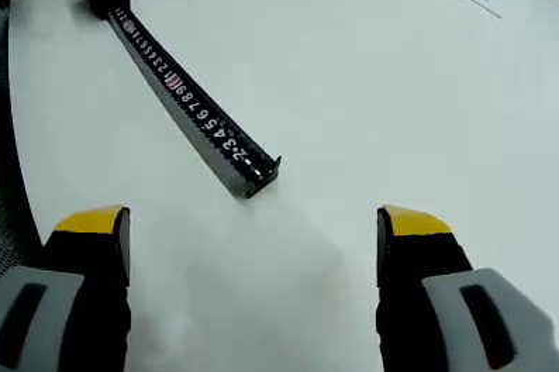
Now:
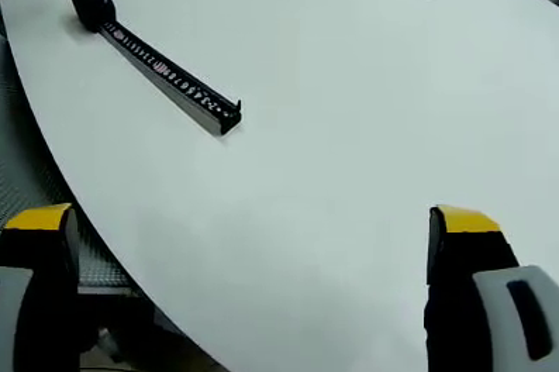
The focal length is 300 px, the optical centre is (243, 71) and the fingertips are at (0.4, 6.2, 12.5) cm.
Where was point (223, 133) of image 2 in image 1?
[249, 195]
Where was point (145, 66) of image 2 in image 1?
[154, 77]
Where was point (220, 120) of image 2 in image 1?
[244, 176]
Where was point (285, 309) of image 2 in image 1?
out of view
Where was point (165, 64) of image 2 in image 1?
[180, 77]
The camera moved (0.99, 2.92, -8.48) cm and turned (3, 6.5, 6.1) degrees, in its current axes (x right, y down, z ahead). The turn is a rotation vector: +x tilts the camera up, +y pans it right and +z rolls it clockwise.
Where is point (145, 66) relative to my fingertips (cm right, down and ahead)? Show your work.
Same point in image 1: (154, 77)
Lens distortion: small
Corrected for the turn = (154, 77) rotated by (-3, -6.5, -6.1) degrees = (117, 105)
Shift in y = 105 - 66 = 39 px
Pixels from centre = 105 - 71 = 34 px
Depth = (focal length * move down - pixels from centre * move ahead) / shift = (300 * 2.92 - 34 * (-8.48)) / 39 = (876 - (-288.32)) / 39 = 1164.32 / 39 = 29.9 cm
Right of the camera: about -10.2 cm
Down from the camera: about -0.5 cm
Offset = (right, down, depth) - fingertips = (-10.2, -0.5, 29.9) - (0.4, 6.2, 12.5) = (-10.6, -6.7, 17.4) cm
Would closing now pinch that exact spot? no
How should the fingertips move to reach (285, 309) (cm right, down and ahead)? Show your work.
Same point in image 1: out of view, so can't triangulate
Depth by eye: about 13.9 cm
Right of the camera: about 2.5 cm
Down from the camera: about 14.5 cm
Offset = (right, down, depth) - fingertips = (2.5, 14.5, 13.9) - (0.4, 6.2, 12.5) = (2.1, 8.3, 1.4) cm
Would closing now pinch that exact spot? no
